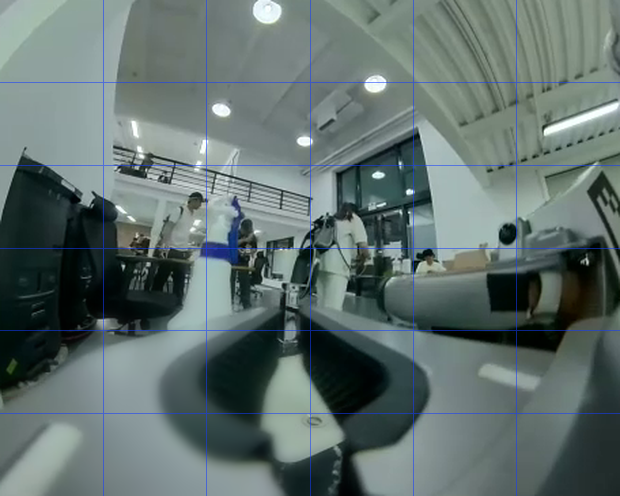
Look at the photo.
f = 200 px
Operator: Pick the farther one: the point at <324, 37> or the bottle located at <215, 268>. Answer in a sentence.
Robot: It would be the point at <324, 37>.
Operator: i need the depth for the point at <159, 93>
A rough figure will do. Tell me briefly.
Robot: Close to 3.9 meters.
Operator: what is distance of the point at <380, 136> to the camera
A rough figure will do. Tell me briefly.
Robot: Around 5.1 meters.
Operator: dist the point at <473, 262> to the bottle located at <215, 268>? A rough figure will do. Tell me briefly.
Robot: Around 4.6 meters, point to point.
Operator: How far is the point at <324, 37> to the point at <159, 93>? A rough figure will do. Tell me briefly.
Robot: Somewhere around 4.8 meters.
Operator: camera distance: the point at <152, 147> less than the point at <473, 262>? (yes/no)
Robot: no
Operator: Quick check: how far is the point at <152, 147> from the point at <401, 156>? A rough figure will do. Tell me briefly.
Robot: Just about 8.4 meters.
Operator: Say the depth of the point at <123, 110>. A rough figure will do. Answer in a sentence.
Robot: I'd say 4.0 meters.
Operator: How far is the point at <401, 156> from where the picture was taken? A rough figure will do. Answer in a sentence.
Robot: It's 5.1 meters away.
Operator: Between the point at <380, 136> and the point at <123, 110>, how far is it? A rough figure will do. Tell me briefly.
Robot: About 8.0 meters apart.
